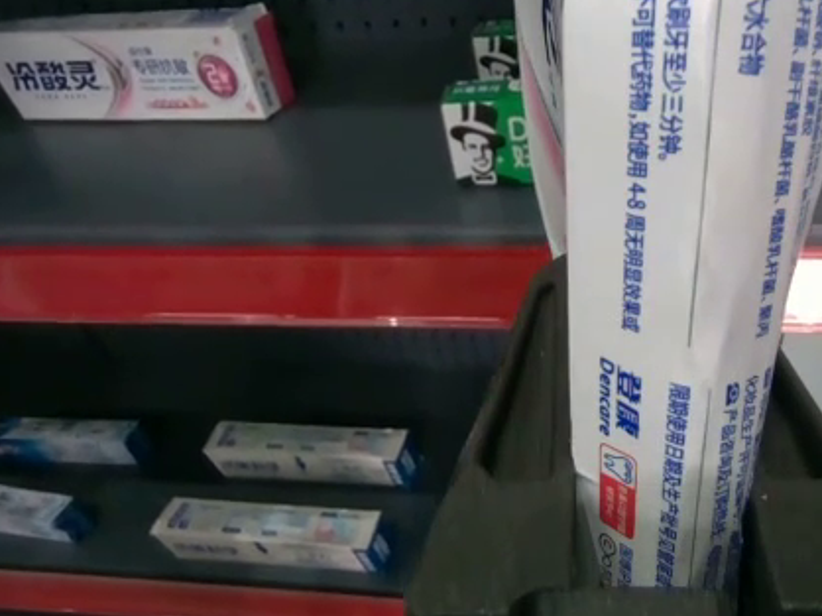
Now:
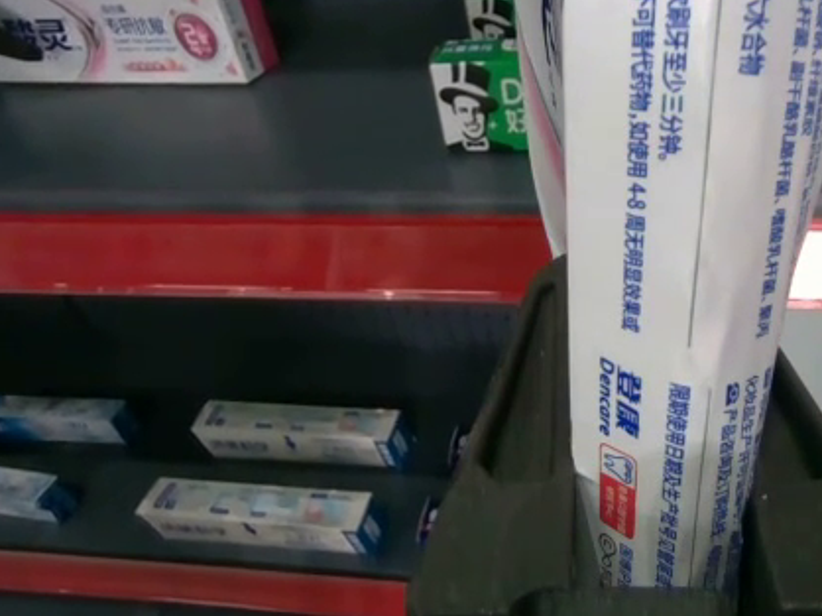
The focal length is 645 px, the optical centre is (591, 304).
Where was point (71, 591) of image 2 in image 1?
[84, 611]
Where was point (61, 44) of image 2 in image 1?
[90, 84]
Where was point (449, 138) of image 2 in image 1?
[459, 173]
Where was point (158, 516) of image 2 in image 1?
[171, 536]
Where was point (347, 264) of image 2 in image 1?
[355, 293]
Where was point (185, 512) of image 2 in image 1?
[198, 532]
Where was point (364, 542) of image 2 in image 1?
[374, 560]
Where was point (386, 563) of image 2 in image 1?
[394, 581]
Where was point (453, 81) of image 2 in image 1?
[463, 120]
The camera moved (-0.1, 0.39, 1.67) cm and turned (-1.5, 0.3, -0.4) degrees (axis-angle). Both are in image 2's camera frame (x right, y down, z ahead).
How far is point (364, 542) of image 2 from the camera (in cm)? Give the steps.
Same point in image 1: (374, 560)
Lens distortion: small
Without the rotation = (374, 560) rotated by (1.5, -0.3, 0.4) degrees = (371, 540)
Shift in x = 371 - 364 = 7 px, too small to triangulate
Estimated depth ≈ 61.0 cm
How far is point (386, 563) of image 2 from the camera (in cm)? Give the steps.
Same point in image 1: (394, 581)
Lens distortion: small
Without the rotation = (394, 581) rotated by (1.5, -0.3, 0.4) degrees = (391, 560)
Shift in x = 391 - 386 = 5 px, too small to triangulate
Estimated depth ≈ 61.4 cm
